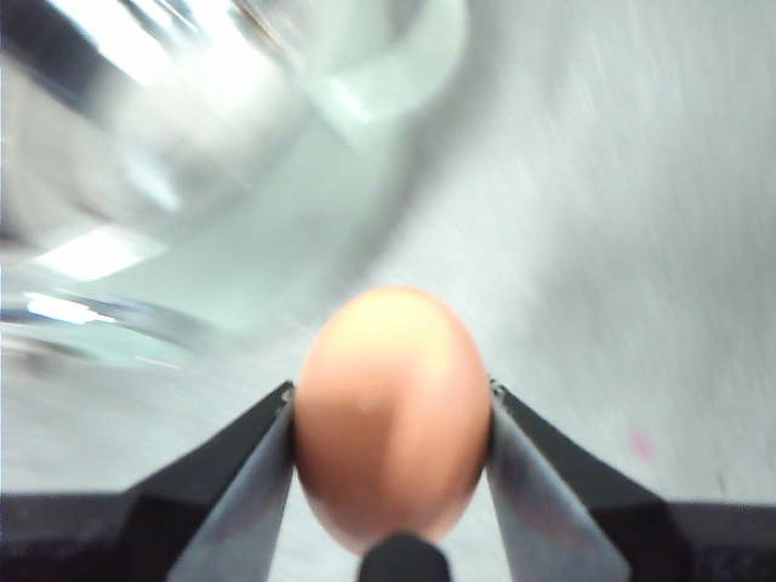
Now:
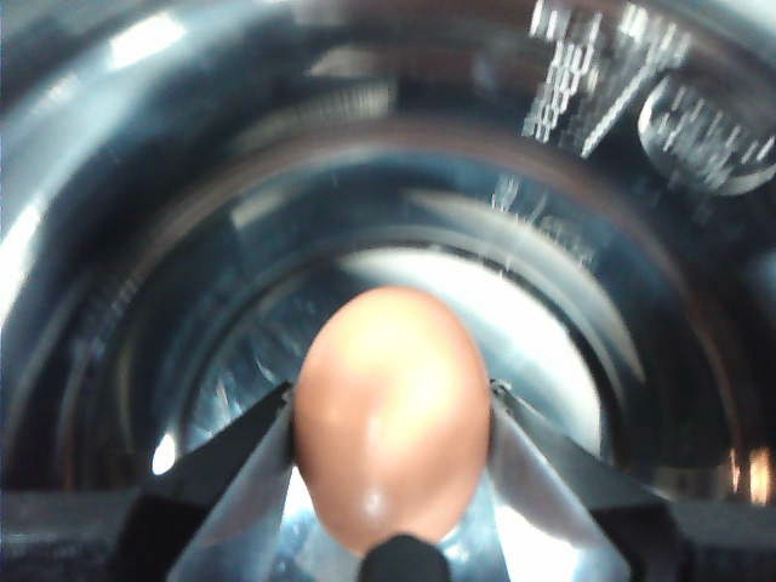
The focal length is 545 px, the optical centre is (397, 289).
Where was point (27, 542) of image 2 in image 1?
on the gripper
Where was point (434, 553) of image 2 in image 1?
on the gripper
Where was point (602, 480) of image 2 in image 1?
on the gripper
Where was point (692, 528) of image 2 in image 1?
on the gripper
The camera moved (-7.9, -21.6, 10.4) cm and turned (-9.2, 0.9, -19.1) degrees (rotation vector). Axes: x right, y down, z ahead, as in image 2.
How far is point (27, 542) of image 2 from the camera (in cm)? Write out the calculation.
Match in image 1: it moves with the camera, so can't triangulate
Depth ≈ 5.2 cm
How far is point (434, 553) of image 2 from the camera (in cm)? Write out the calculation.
Match in image 1: it moves with the camera, so can't triangulate
Depth ≈ 7.4 cm
